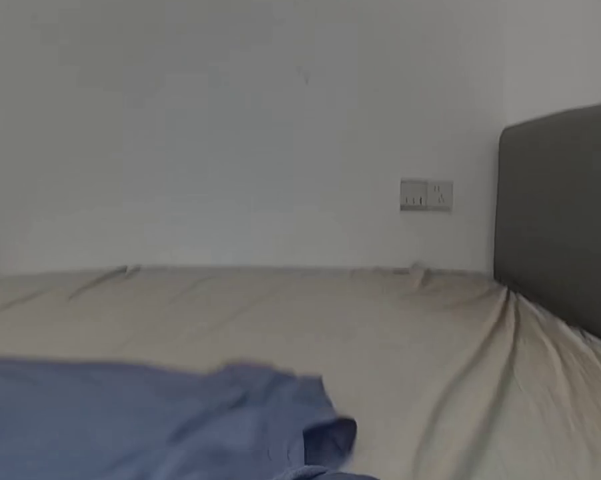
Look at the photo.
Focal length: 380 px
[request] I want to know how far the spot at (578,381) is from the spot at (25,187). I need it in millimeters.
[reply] 1773 mm
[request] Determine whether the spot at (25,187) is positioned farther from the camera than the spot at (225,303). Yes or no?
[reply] yes
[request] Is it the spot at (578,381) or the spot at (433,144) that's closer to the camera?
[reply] the spot at (578,381)
